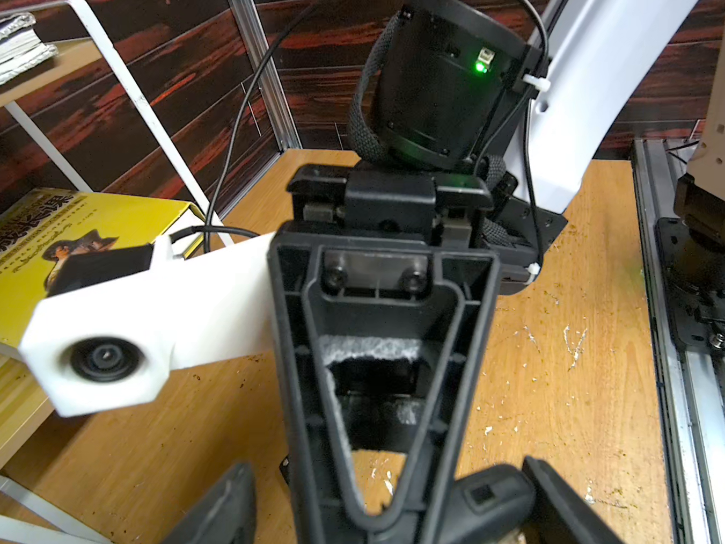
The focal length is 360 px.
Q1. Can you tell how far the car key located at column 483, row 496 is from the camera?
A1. Roughly 7.7 cm.

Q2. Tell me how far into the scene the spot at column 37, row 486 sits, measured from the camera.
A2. Roughly 42.5 cm.

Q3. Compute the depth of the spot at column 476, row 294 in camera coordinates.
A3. Close to 10.2 cm.

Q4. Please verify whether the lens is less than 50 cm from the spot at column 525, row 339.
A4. yes

